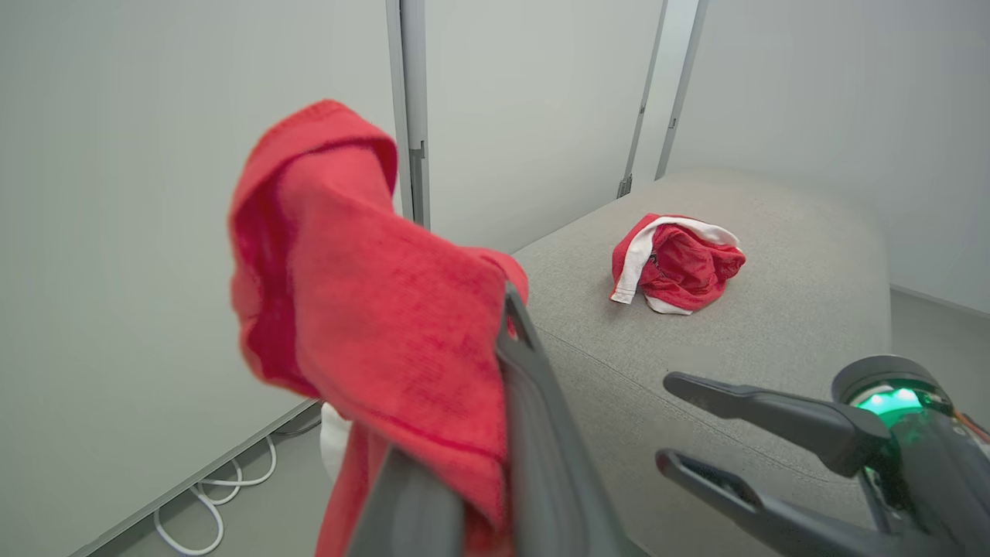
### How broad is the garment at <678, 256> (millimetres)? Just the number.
125

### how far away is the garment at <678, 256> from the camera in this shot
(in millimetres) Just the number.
476

